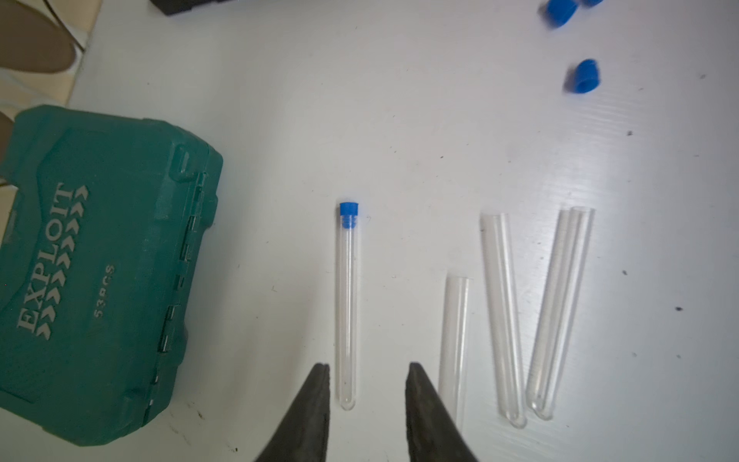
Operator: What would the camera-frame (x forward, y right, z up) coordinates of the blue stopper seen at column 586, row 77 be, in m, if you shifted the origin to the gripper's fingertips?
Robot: (0.106, 0.170, 0.162)
